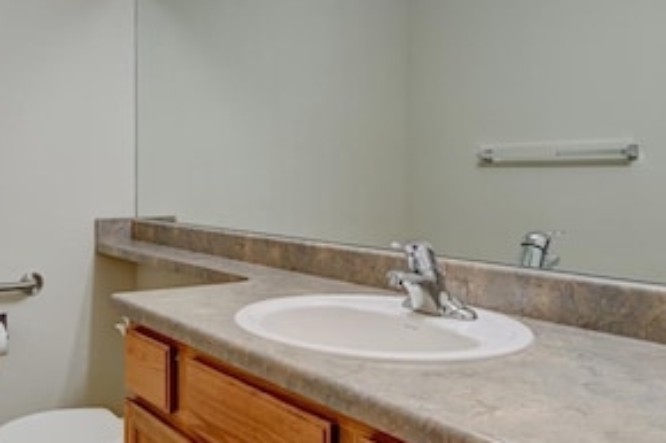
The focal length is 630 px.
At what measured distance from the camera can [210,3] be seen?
2.23 metres

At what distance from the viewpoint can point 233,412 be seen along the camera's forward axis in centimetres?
110

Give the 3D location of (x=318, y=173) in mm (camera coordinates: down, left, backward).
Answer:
(-151, 58, -1944)

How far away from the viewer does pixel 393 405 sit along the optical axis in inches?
32.0

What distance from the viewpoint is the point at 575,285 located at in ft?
4.17

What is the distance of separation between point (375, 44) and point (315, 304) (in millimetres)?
778

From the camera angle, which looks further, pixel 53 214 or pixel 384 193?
pixel 53 214

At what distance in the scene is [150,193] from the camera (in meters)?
2.41

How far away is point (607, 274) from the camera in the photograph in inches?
50.3

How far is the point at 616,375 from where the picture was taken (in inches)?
38.7

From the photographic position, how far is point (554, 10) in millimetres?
1370

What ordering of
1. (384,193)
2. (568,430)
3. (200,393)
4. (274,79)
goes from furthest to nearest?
(274,79) → (384,193) → (200,393) → (568,430)

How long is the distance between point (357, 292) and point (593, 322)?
0.49 metres

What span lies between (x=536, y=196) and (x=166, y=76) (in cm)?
150

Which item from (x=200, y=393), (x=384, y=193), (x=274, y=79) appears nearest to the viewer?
(x=200, y=393)

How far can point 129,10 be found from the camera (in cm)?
235

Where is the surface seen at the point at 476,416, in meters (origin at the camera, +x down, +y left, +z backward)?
(0.21, -0.15, -0.79)

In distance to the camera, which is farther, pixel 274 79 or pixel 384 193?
pixel 274 79

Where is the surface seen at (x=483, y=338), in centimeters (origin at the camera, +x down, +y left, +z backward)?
(19, -23, -117)

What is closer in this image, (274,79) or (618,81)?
(618,81)

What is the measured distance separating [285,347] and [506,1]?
93 centimetres

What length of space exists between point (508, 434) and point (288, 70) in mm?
1531

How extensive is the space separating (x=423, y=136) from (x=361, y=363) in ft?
2.69
